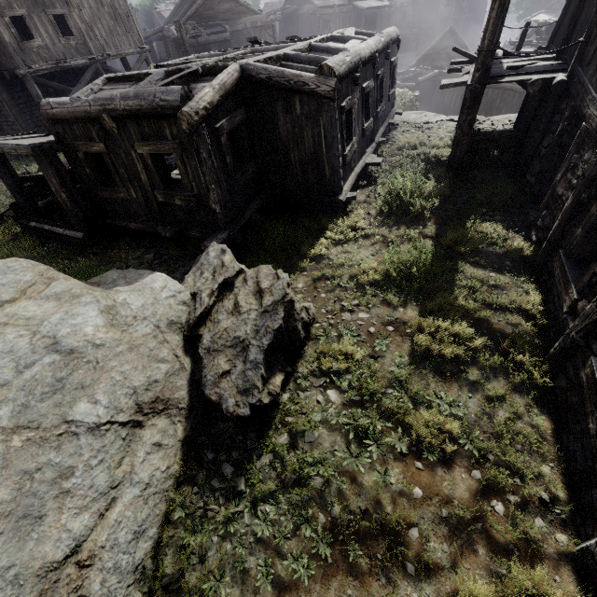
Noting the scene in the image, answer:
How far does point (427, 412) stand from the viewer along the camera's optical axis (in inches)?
165

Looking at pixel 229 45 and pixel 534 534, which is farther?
pixel 229 45

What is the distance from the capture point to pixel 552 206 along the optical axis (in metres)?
6.29

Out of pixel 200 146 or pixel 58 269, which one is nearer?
pixel 200 146

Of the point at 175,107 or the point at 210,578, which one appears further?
the point at 175,107

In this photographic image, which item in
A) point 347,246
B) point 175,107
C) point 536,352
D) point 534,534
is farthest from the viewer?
point 347,246

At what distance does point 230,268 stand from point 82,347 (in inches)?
96.9

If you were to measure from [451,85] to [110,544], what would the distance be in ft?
41.3

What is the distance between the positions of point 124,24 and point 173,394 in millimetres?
26590

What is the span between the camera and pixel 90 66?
1816 cm

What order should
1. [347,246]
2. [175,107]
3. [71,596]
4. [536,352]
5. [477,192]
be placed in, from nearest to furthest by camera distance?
[71,596]
[536,352]
[175,107]
[347,246]
[477,192]

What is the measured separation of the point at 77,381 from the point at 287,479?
118 inches

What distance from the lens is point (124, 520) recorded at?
339cm

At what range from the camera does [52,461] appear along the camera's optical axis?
10.8 ft

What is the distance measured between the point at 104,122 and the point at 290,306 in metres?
6.49

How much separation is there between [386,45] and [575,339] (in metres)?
11.6

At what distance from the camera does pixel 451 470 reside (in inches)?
149

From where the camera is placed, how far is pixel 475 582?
2.90m

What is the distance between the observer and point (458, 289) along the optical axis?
6051 mm

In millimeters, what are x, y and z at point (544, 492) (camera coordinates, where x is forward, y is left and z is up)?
(3492, -2876, -2275)

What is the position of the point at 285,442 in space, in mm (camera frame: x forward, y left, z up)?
(4211, 178, -2033)

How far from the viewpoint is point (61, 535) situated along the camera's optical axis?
3.03 m

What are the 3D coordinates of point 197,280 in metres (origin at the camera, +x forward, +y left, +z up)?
(5.81, 1.97, 0.35)
